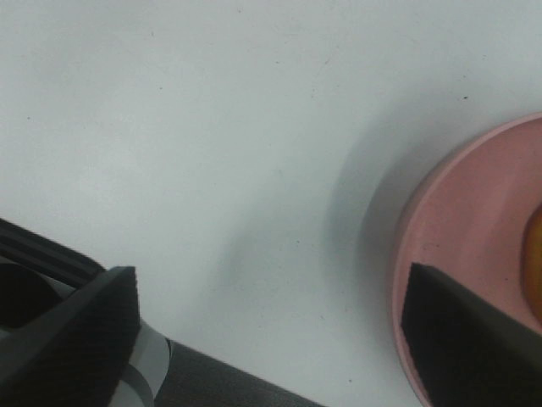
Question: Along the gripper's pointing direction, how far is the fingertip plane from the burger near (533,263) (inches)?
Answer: About 4 in.

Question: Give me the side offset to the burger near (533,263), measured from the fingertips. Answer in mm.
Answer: Right: 156 mm.

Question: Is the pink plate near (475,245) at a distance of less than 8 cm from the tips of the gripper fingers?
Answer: No.

